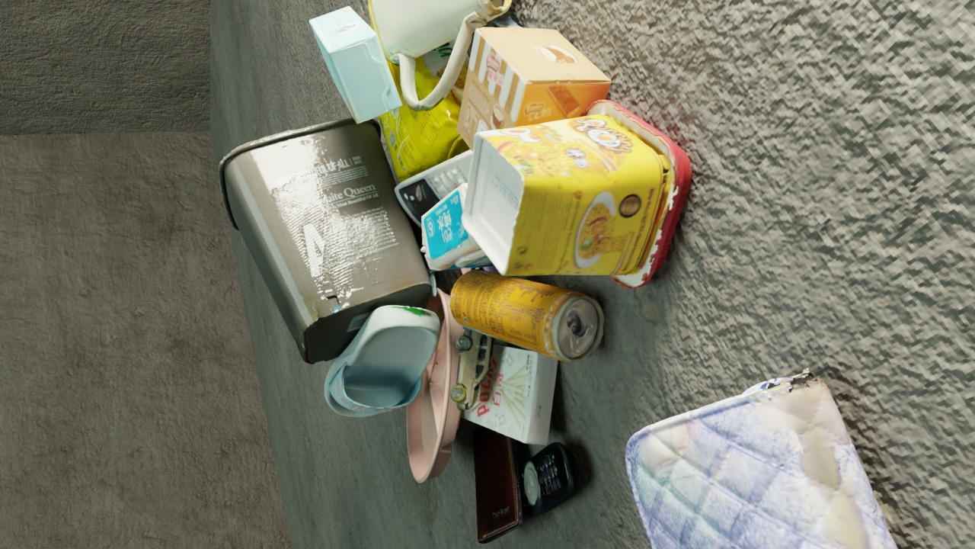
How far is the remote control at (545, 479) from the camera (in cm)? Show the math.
Opposite edges: (548, 444), (548, 511)
Actual span across the view ≈ 6.3 cm
Span in the image = 511 - 444 = 67 px
Focal length ≈ 700 px
Depth = focal length × actual span / span in the image = 700 × 6.3 / 67 = 65.8 cm
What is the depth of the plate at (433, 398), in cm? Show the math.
Opposite edges: (439, 288), (431, 478)
Actual span across the view ≈ 22.8 cm
Span in the image = √((439 - 431)² + (478 - 288)²) = 190 px
Depth = focal length × actual span / span in the image = 700 × 22.8 / 190 = 84.0 cm
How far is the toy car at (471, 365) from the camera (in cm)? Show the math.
Opposite edges: (475, 330), (466, 410)
Actual span across the view ≈ 8.0 cm
Span in the image = √((475 - 466)² + (410 - 330)²) = 81 px
Depth = focal length × actual span / span in the image = 700 × 8.0 / 81 = 69.1 cm
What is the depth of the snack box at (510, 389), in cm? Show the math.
Opposite edges: (465, 409), (547, 444)
Actual span across the view ≈ 8.9 cm
Span in the image = √((547 - 465)² + (444 - 409)²) = 89 px
Depth = focal length × actual span / span in the image = 700 × 8.9 / 89 = 70.0 cm
